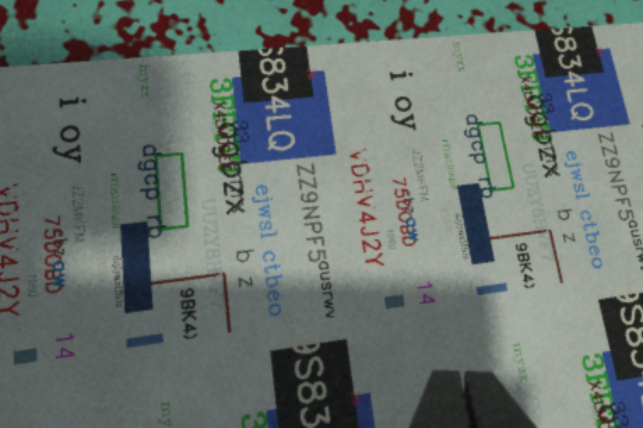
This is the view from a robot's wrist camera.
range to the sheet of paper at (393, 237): 24.7 cm.
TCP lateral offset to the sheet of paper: Left 1.8 cm.
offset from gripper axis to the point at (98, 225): Left 11.4 cm, up 2.4 cm.
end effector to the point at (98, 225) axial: 8.1 cm.
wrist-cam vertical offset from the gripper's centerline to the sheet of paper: Up 1.8 cm.
